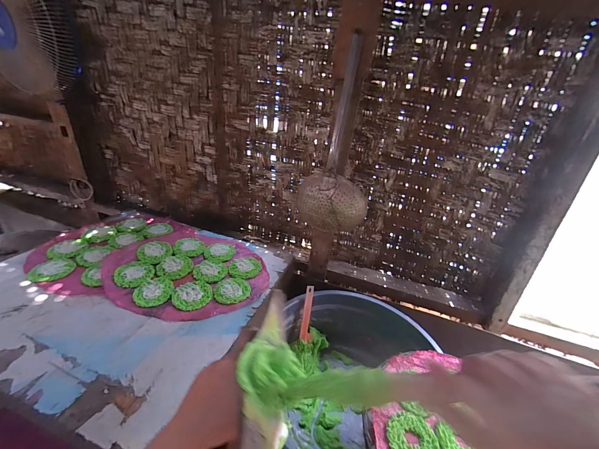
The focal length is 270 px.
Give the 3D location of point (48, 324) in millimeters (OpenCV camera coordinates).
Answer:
(-451, 180, 484)

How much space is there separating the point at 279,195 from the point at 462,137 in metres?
0.549

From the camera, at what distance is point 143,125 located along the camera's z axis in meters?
0.964

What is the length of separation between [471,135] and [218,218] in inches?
33.76

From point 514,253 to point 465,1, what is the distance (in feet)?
2.023

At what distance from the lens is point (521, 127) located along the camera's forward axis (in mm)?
637

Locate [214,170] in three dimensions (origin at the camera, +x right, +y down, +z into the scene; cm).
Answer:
(-29.8, -19.1, 95.0)

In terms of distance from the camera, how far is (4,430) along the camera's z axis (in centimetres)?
50.8

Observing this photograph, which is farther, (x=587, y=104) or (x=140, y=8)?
(x=140, y=8)

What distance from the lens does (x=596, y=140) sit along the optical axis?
1.748ft

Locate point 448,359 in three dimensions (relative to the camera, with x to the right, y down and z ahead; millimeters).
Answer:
(317, 288, 575)

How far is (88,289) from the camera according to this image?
566mm

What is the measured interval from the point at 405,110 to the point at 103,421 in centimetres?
85.2

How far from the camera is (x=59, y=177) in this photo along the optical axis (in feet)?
4.082

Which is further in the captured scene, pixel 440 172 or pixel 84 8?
pixel 84 8

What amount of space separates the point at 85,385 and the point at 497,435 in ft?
1.666

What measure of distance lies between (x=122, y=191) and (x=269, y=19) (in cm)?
92.0

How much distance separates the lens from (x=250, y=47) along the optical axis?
745 millimetres

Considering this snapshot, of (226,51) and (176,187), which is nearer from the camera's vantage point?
(226,51)

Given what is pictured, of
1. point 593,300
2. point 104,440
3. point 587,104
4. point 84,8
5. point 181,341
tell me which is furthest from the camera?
point 593,300

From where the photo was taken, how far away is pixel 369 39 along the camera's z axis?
0.548 meters

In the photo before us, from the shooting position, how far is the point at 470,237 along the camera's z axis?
0.776 metres

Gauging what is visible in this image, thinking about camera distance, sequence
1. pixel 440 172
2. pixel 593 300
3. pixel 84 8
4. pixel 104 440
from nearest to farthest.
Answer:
pixel 104 440
pixel 440 172
pixel 84 8
pixel 593 300
